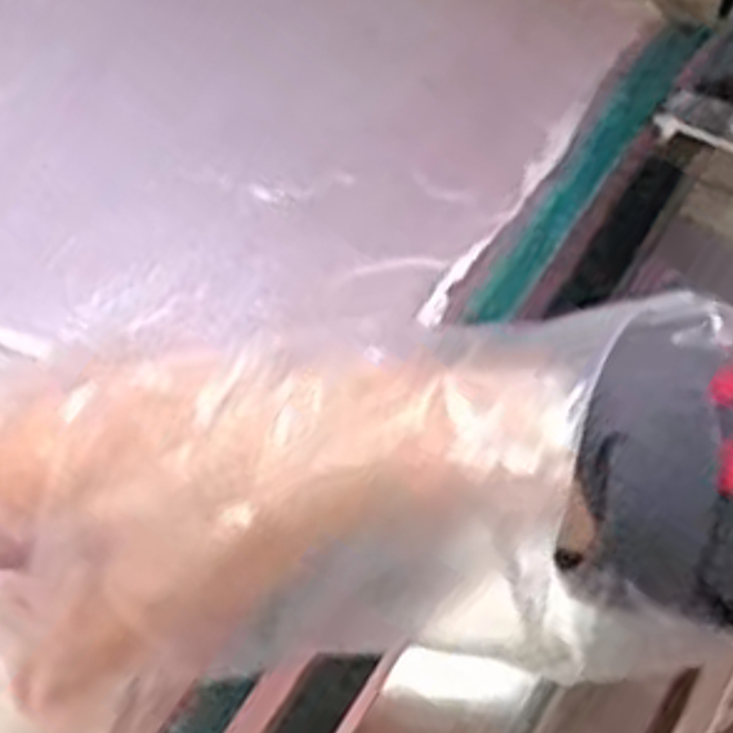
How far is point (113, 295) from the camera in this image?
0.49 m

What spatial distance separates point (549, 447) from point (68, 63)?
292mm

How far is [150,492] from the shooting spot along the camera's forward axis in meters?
0.35

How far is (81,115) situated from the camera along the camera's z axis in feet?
1.77

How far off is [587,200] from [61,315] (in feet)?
0.57

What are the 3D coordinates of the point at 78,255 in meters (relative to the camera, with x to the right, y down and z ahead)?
(-0.091, -0.035, 0.506)

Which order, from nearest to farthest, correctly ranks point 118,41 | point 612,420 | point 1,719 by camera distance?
point 612,420 → point 1,719 → point 118,41

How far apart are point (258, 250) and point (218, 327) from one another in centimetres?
3.7

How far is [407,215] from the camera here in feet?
1.71

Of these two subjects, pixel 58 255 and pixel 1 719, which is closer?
pixel 1 719

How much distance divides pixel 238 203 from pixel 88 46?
0.286 feet

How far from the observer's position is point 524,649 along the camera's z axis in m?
0.34

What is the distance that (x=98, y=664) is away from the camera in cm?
37.3

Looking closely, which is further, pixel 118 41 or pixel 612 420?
pixel 118 41

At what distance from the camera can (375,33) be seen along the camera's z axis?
574 millimetres

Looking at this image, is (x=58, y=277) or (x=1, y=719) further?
(x=58, y=277)

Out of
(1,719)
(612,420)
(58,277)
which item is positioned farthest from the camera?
(58,277)

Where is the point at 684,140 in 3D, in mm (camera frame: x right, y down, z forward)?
(111, -78, 541)

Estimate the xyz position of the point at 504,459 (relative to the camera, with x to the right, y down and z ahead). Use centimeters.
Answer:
(2.9, 2.0, 32.9)

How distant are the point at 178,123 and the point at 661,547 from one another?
0.26m

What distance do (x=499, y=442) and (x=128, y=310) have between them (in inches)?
7.58

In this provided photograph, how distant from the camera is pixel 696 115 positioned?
541mm

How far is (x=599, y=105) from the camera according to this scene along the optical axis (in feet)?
1.78
